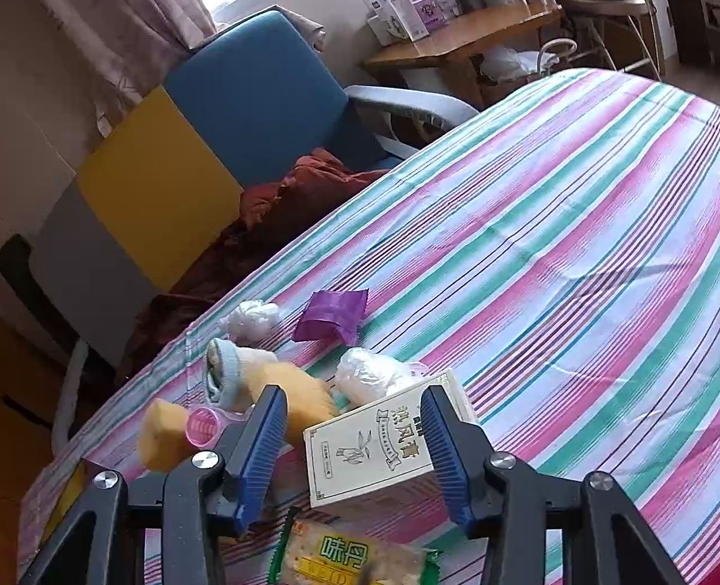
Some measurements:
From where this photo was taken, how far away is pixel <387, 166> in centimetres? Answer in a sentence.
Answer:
It's roughly 89.8 cm from the lens.
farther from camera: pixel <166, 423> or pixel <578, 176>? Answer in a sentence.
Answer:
Pixel <578, 176> is the farther one.
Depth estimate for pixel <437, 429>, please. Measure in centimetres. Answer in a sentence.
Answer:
I'd say 9.6 cm.
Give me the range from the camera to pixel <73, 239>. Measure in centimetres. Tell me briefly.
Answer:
Roughly 77.0 cm.
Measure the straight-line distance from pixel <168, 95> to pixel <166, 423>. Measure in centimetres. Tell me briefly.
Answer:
Close to 86.7 cm.
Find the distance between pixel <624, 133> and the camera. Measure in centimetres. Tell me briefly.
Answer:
27.4 cm or so.
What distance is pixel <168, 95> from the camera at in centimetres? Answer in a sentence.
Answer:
It's about 71.2 cm away.
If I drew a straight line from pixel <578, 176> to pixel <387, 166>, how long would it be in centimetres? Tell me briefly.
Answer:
Roughly 67.7 cm in a straight line.
